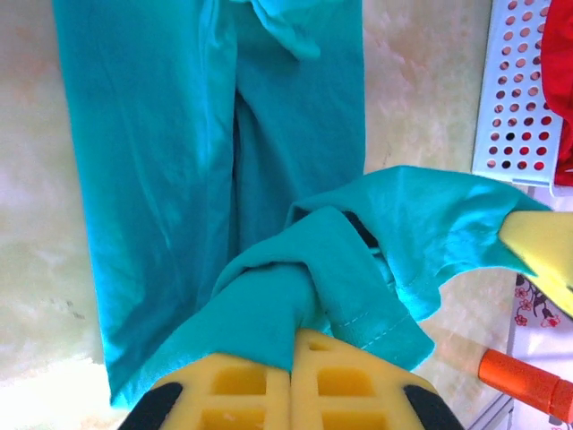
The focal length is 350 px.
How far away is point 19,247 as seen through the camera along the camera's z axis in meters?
0.154

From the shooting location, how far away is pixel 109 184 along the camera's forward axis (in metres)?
0.168

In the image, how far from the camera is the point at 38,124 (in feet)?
0.499

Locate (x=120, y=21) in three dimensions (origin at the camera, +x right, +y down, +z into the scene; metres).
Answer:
(-0.076, -0.089, 0.160)

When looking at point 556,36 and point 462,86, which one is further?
point 462,86

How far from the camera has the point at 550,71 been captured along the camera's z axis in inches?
12.57

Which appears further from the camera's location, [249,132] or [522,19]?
[522,19]

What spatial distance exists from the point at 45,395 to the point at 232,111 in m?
0.170

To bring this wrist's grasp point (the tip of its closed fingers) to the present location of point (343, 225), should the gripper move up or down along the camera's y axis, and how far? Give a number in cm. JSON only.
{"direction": "up", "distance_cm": 2.6}

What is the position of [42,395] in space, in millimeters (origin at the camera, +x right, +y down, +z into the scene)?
(-118, 88, 169)

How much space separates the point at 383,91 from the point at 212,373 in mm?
276

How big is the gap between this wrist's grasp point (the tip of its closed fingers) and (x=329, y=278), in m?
0.017

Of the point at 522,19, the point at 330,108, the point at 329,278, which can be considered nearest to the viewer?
the point at 329,278

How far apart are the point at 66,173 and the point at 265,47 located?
0.408ft

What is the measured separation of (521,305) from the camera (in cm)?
62.2

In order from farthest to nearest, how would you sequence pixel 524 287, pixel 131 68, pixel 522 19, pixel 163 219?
1. pixel 524 287
2. pixel 522 19
3. pixel 163 219
4. pixel 131 68

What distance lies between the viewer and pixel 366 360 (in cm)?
7.2

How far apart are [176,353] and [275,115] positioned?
165mm

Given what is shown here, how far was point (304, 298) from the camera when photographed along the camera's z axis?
0.293 feet

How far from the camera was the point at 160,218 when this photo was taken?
0.185 metres

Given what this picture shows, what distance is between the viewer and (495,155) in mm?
380

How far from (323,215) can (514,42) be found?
1.224ft

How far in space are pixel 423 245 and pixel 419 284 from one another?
0.71 inches

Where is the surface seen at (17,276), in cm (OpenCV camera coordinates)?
(-12.0, 2.8, 15.6)

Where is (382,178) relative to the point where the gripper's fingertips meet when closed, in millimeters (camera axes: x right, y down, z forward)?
(41, -46, 59)

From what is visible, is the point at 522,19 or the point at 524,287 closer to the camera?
the point at 522,19

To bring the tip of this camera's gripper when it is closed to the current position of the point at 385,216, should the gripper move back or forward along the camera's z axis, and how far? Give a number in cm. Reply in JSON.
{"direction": "forward", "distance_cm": 4.6}
